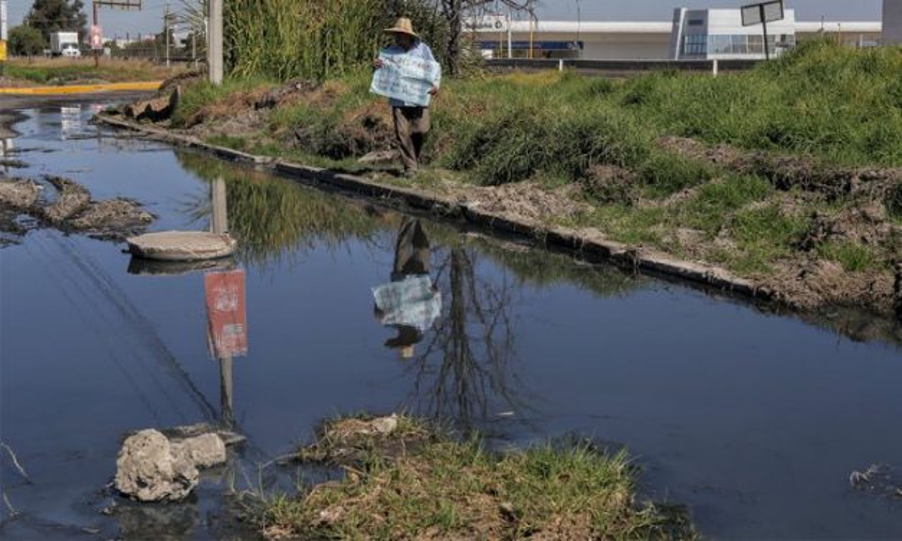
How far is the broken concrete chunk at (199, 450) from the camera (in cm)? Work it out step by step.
Opposite edges: (173, 443), (225, 443)
Physical size ≈ 23.1 cm
Size in pixels = 225 - 173 = 52 px
Focal length ≈ 1240 px
Depth = focal length × physical size / size in pixels = 1240 × 23.1 / 52 = 550.8 cm
